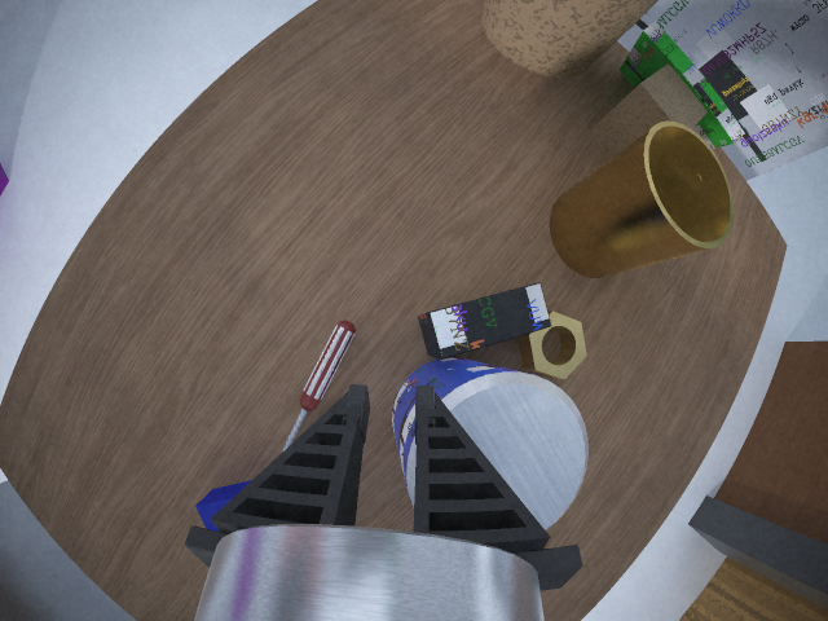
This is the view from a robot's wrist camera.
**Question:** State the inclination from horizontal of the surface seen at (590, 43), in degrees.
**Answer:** 86

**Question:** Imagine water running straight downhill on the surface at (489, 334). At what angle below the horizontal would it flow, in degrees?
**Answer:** 0

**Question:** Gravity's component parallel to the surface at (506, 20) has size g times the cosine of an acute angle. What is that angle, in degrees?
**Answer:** 5

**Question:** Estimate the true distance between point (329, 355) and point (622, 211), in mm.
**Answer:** 181

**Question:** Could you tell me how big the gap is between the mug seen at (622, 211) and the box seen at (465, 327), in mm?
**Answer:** 46

